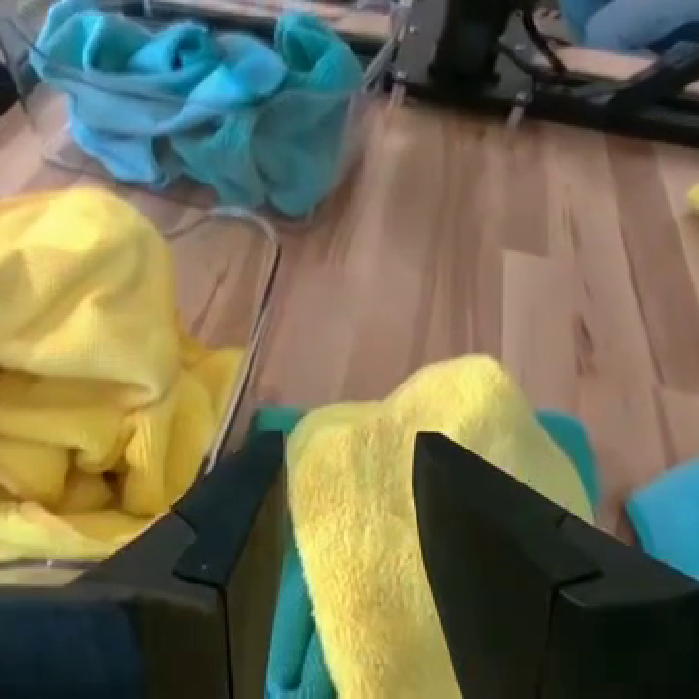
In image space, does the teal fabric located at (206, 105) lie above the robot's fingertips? Yes.
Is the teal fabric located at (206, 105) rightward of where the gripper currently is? No.
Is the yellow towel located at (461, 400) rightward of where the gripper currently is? Yes.
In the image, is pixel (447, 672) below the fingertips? Yes.
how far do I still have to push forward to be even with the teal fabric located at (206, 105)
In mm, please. ~328 mm.
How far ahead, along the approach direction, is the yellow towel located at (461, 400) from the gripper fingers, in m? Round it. ~0.14 m.
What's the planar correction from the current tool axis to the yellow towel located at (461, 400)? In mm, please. 54 mm to the right and 48 mm down.
